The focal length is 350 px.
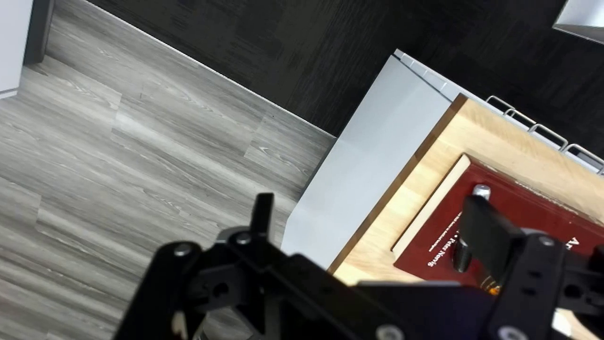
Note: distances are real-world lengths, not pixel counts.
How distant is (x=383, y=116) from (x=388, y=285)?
81.0 cm

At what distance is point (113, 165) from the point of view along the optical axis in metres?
1.574

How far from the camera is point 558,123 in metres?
1.357

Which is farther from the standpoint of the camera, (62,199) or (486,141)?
(62,199)

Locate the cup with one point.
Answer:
(492, 287)

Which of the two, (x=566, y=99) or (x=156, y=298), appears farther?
(x=566, y=99)

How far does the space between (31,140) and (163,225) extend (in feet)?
2.244

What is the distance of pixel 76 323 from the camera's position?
80.52 inches

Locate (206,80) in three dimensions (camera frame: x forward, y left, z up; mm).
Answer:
(1378, 388, 358)

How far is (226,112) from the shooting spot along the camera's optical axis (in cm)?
142.6

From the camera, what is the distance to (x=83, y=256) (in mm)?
1822

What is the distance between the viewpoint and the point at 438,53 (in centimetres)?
127.6

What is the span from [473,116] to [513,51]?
1013mm

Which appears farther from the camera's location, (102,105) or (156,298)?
(102,105)

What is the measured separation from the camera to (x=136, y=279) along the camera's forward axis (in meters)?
1.863

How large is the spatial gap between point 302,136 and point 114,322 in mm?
1606

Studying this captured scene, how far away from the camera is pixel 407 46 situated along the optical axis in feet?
4.175

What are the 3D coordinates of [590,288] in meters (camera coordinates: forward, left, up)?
(0.111, -0.092, -0.038)

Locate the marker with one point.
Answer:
[481,191]
